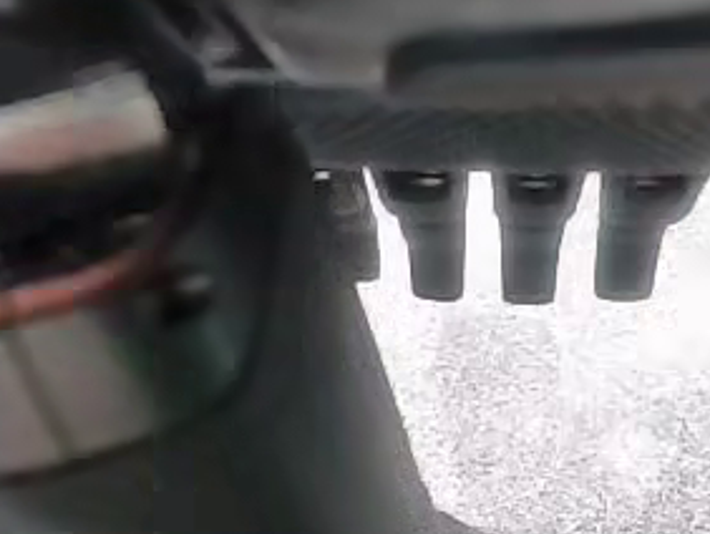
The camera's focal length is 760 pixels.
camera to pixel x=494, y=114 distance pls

~6.7 cm.

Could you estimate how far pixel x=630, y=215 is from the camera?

~13.2 cm.

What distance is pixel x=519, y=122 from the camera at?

~6.9 cm.

